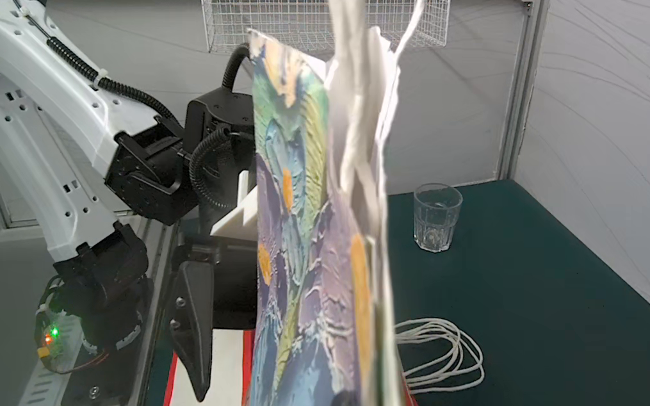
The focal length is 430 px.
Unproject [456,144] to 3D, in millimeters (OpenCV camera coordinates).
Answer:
(295, -124, 934)

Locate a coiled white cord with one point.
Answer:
(440, 351)

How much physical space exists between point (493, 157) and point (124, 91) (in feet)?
2.620

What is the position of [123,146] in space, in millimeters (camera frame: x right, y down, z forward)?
(-175, -48, 391)

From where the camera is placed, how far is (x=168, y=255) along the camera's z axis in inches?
29.70

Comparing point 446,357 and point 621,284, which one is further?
point 621,284

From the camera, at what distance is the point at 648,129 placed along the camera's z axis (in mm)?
644

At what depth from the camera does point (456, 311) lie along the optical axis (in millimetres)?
656

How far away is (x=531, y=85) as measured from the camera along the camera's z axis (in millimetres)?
885

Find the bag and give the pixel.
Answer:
[303, 329]

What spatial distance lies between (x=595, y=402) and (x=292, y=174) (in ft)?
1.886

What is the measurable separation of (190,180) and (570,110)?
28.70 inches

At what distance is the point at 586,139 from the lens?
0.768 m

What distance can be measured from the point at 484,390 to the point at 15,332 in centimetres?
62.0

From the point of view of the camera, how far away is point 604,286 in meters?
0.702

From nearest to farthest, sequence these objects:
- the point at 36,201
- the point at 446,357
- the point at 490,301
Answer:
the point at 36,201, the point at 446,357, the point at 490,301

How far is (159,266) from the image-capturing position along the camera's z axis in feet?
2.397

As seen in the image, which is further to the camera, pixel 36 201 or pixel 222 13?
pixel 222 13

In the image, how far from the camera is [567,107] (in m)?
0.804
